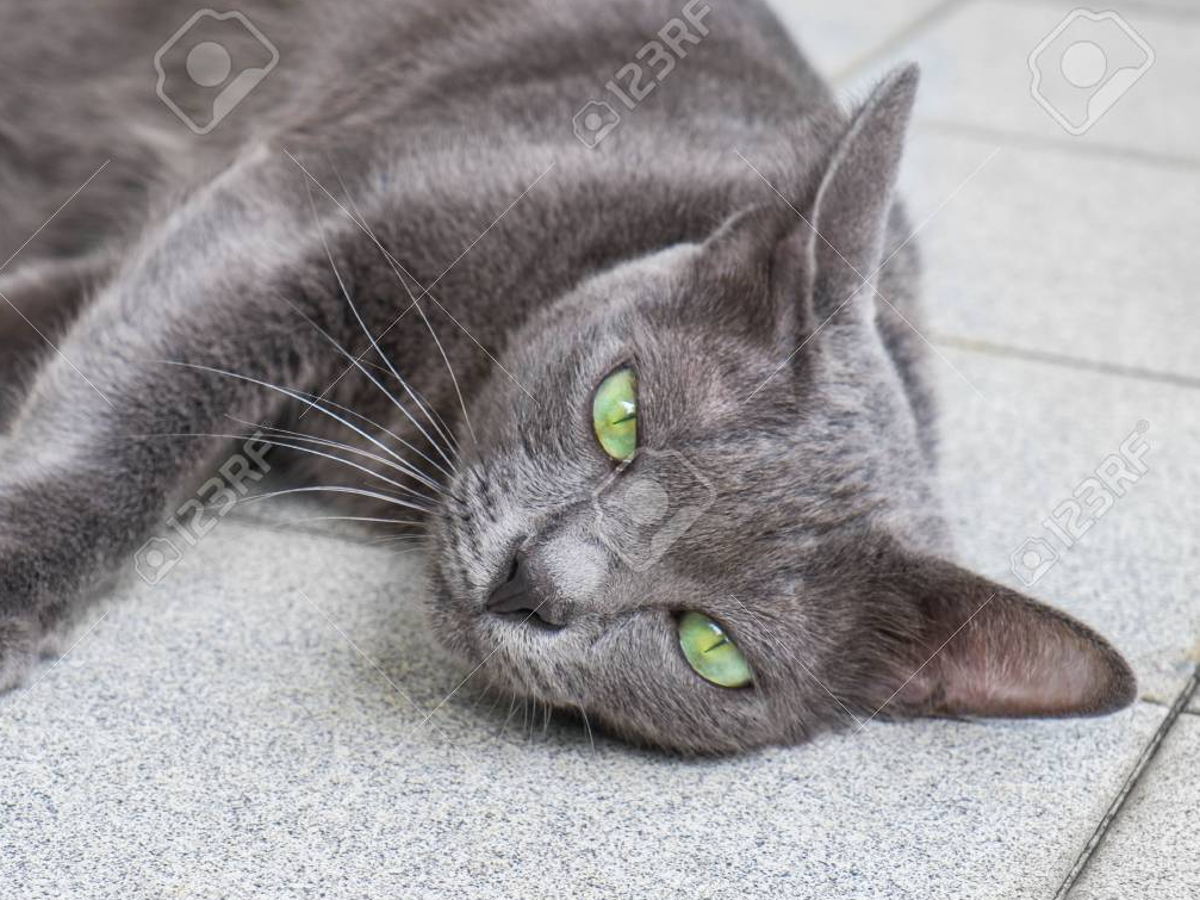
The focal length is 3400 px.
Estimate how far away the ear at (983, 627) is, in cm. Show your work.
Endpoints: (864, 664), (1133, 672)
Actual size ≈ 5.1 cm
Apparent size = √((1133 − 864)² + (672 − 664)²) = 269 px
Depth = focal length × actual size ÷ apparent size = 3400 × 5.1 ÷ 269 = 64.5 cm
